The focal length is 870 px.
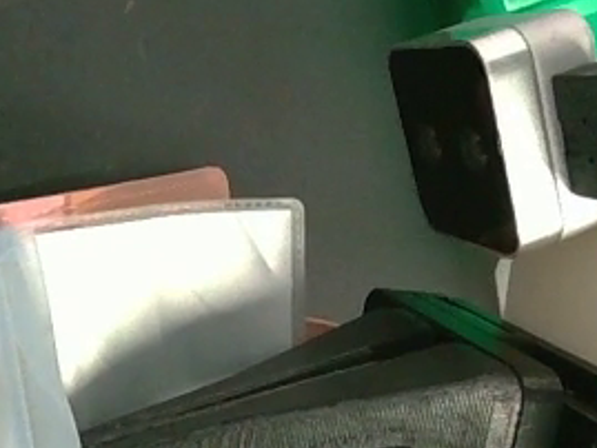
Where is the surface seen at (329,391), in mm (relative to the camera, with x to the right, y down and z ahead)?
(5, 30, 152)

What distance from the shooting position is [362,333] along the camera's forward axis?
17.8 centimetres

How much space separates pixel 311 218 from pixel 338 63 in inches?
2.13

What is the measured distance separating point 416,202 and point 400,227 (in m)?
0.02

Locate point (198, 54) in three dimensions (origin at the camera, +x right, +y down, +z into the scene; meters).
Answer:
(-0.024, -0.040, 0.212)

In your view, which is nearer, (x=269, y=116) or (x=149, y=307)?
(x=149, y=307)

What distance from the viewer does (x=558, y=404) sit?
150mm

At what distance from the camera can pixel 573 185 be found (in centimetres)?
15.6

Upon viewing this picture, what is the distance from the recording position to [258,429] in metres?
0.15

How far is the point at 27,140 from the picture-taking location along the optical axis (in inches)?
6.30

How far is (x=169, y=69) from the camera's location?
201 millimetres

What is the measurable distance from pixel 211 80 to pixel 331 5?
0.253 feet

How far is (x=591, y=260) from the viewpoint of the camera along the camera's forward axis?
169 mm

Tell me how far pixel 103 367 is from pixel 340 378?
0.04 metres

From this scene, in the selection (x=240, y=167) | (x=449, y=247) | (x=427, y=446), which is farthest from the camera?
(x=449, y=247)

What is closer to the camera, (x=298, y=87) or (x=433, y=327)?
(x=433, y=327)

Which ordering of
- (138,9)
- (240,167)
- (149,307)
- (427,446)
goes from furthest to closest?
(240,167)
(138,9)
(149,307)
(427,446)

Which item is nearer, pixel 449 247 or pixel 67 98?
pixel 67 98

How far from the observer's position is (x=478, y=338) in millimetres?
168

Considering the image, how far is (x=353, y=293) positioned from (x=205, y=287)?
11.4 centimetres

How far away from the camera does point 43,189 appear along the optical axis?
163 mm

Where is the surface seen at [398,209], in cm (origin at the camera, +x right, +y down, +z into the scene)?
(3.6, -0.5, 32.1)

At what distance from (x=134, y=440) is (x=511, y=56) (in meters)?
0.09
